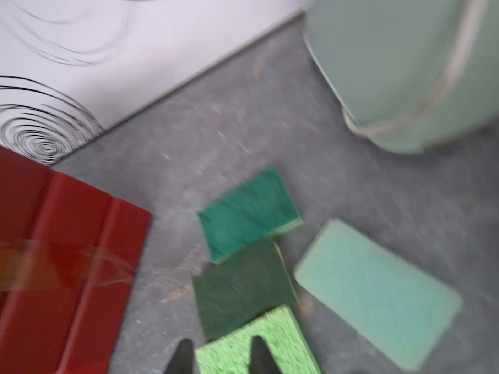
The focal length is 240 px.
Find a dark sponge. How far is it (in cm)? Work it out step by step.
Location: (242, 288)
Edge pixels: (196, 306), (287, 270)
Span in pixels = √((287 - 196)² + (306 - 270)²) = 98 px
Actual span ≈ 11.2 cm
Depth = focal length × actual span / span in pixels = 240 × 11.2 / 98 = 27.4 cm
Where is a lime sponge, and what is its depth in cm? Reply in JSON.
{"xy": [287, 351], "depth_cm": 22.9}
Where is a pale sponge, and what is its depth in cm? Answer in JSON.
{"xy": [378, 295], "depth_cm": 20.5}
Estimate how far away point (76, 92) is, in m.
0.459
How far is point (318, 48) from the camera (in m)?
0.284
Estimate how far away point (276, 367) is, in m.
0.076
